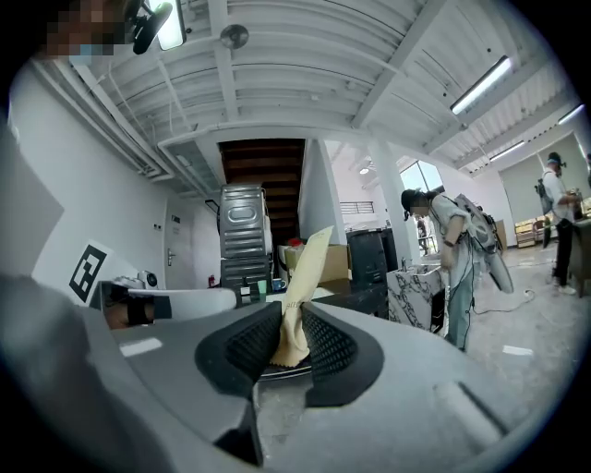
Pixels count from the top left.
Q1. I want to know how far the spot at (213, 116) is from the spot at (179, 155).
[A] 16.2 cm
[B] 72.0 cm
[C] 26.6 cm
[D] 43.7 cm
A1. B

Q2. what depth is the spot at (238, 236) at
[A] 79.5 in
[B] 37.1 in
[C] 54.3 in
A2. C

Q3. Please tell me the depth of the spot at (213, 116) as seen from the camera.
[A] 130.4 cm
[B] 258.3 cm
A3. A

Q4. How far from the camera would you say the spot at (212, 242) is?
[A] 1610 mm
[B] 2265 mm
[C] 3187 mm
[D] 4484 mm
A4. C

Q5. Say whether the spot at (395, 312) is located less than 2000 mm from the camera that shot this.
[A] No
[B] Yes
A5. B

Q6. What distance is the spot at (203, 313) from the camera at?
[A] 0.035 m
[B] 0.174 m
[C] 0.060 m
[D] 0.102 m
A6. D

